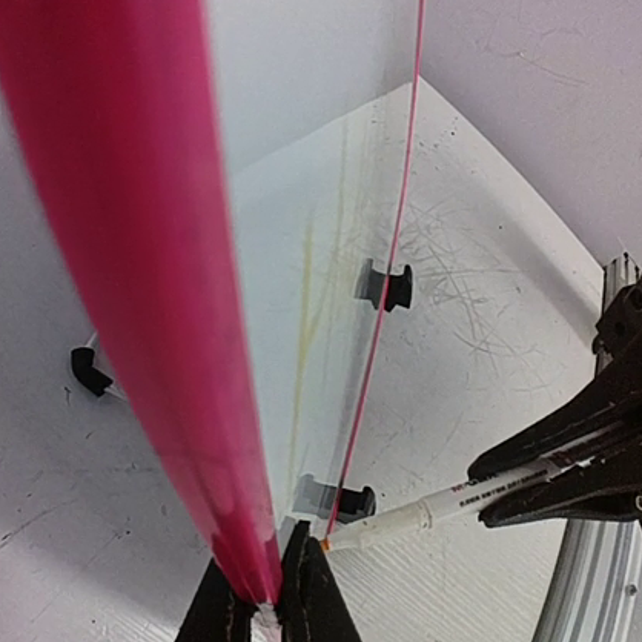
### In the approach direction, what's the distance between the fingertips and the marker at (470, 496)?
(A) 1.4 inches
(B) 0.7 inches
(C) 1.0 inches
A

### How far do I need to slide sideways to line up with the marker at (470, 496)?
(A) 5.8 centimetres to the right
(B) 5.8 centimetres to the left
A

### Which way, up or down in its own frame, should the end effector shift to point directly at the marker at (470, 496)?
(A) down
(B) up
A

